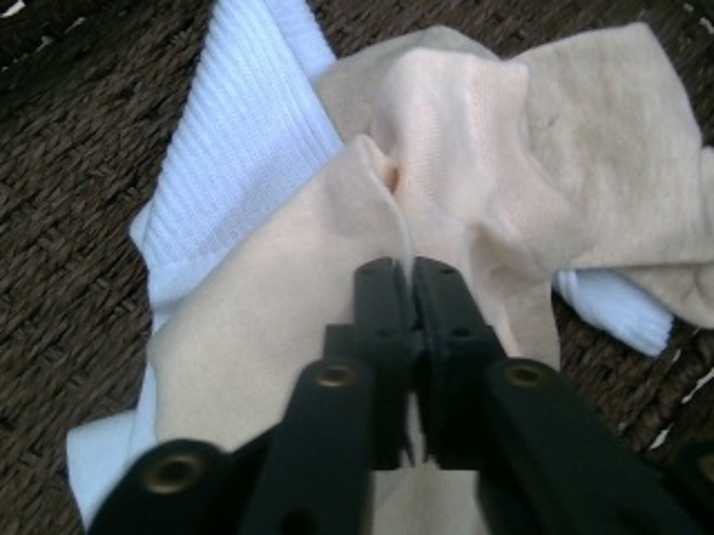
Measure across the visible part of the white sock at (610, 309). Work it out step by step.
True size ≈ 1.9 cm
Edges: (601, 327), (626, 280)
Apparent size = √((626 − 601)² + (327 − 280)²) = 53 px
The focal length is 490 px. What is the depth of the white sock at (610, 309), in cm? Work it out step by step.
Distance from the camera = focal length × true size / apparent size = 490 × 1.9 / 53 = 17.6 cm
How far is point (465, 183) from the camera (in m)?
0.124
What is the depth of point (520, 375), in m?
0.073
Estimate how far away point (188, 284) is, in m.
0.140
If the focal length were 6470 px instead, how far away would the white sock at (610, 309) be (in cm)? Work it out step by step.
Distance from the camera = focal length × true size / apparent size = 6470 × 1.9 / 53 = 231.9 cm
